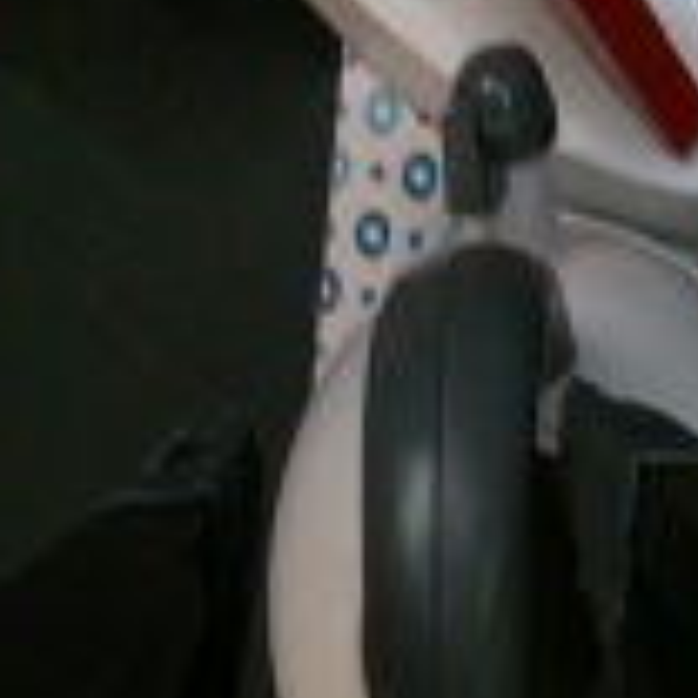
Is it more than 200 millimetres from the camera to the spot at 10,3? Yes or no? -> yes
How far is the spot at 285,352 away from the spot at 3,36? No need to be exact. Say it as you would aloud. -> one hundred twenty millimetres
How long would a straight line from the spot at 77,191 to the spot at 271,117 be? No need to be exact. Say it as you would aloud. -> sixty-four millimetres
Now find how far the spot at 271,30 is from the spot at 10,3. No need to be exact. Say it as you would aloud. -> eighty-eight millimetres
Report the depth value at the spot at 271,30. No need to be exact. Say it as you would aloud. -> three hundred millimetres
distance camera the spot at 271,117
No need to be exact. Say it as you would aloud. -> two hundred ninety-nine millimetres
